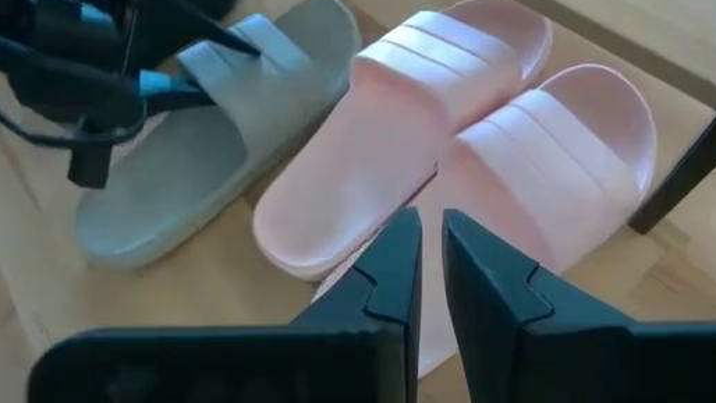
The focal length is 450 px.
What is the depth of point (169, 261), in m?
0.325
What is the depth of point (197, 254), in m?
0.323
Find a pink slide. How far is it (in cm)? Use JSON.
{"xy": [457, 60], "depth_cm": 27.9}
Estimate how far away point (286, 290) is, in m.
0.298
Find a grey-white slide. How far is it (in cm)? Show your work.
Location: (199, 158)
Opposite edges: (77, 232), (349, 11)
Size in the image = sqrt((349 - 77)^2 + (232 - 11)^2) = 350 px
True size ≈ 26.2 cm
Depth = focal length * true size / size in the image = 450 * 26.2 / 350 = 33.7 cm
